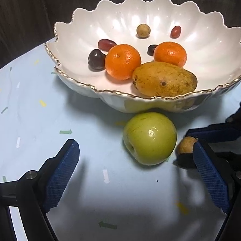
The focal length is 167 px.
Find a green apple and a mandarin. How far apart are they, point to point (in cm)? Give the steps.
Green apple: at (150, 139), depth ~ 12.7 cm
Mandarin: at (123, 61), depth ~ 19.9 cm
Gap across the image ~ 8.0 cm
Depth gap = 19.9 - 12.7 = 7.2 cm
Total distance = sqrt(gap across the image**2 + depth gap**2) = sqrt(8.0**2 + 7.2**2) = 10.8 cm
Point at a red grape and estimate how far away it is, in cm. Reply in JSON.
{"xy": [175, 31], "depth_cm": 29.4}
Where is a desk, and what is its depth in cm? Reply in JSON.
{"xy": [10, 118], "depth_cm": 18.4}
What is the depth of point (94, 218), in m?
0.115
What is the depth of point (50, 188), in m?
0.067
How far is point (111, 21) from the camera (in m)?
0.301
